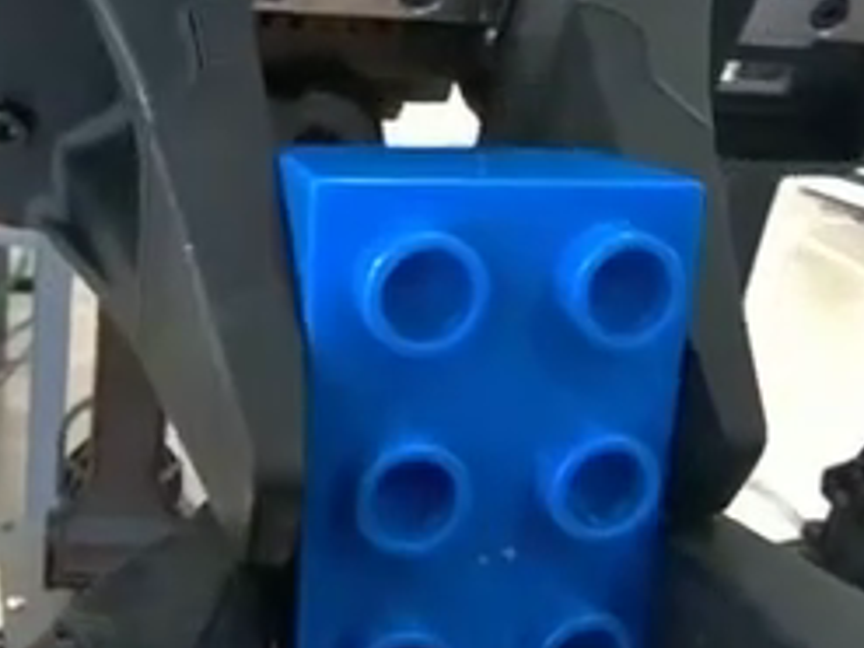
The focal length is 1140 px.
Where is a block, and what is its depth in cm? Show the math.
Pixel: (480, 548)
Endpoints: (307, 519), (664, 514)
Apparent size = √((664 - 307)² + (519 - 514)²) = 357 px
True size ≈ 3.1 cm
Depth = focal length × true size / apparent size = 1140 × 3.1 / 357 = 9.9 cm
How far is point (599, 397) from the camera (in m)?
0.094
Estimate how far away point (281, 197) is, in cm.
10.0
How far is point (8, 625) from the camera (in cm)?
72.6
